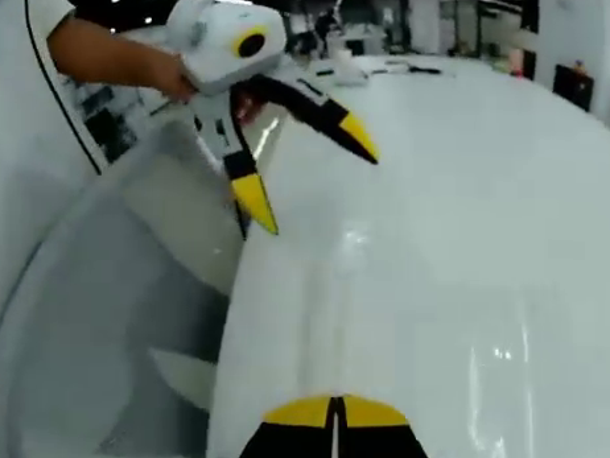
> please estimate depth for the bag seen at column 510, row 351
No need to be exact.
17 cm from the camera.
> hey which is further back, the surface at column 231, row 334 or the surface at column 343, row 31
The surface at column 343, row 31 is further.
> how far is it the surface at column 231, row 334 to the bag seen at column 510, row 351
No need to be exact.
About 25 cm apart.
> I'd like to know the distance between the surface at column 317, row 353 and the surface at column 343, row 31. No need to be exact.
Best guess: 542 cm.
